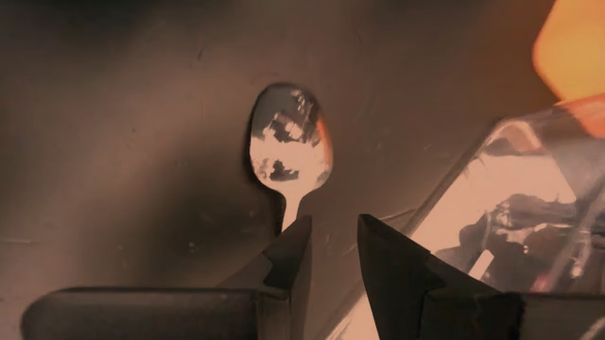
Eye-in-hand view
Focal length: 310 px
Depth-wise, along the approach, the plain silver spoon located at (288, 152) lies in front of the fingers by 50 millimeters.
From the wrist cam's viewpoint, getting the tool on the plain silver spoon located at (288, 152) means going up.
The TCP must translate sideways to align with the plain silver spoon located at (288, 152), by 18 millimeters to the left.
